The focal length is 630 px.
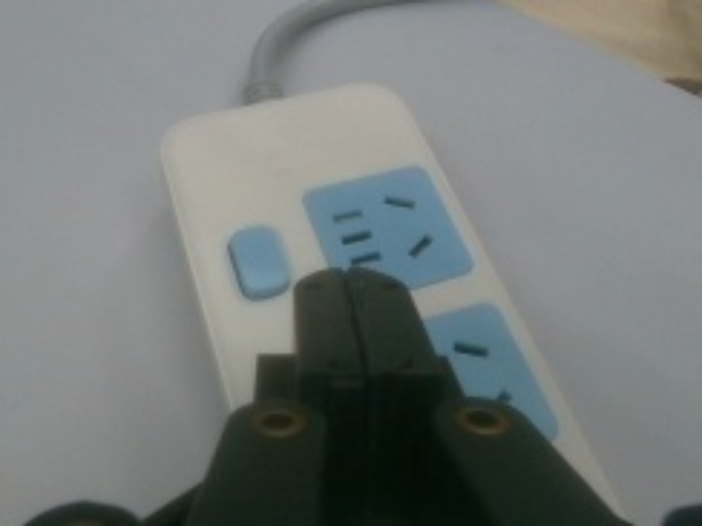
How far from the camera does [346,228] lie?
0.508ft

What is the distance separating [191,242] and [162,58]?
0.100m

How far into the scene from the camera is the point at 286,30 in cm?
21.8

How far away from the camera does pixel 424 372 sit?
8.2 centimetres

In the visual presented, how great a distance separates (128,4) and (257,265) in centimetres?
14.2

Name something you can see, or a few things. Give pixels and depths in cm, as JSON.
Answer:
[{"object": "white power strip", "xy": [315, 194], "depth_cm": 15.9}]

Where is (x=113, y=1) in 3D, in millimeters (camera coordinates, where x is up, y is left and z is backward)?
(98, 89, -228)

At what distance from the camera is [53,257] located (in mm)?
173

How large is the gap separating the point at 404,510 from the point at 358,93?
0.416 feet

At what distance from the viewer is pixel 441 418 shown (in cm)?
7.5

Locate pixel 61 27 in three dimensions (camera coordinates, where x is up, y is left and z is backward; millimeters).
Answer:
(86, 105, -219)

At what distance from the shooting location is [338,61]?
22.6 cm

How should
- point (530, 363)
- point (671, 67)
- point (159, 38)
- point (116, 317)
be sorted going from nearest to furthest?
1. point (530, 363)
2. point (116, 317)
3. point (159, 38)
4. point (671, 67)

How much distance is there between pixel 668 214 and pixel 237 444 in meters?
0.184

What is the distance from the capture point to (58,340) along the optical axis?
16.1 cm

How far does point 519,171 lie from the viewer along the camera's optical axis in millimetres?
211

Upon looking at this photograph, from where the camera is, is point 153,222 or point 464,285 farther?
point 153,222

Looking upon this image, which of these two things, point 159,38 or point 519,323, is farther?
point 159,38
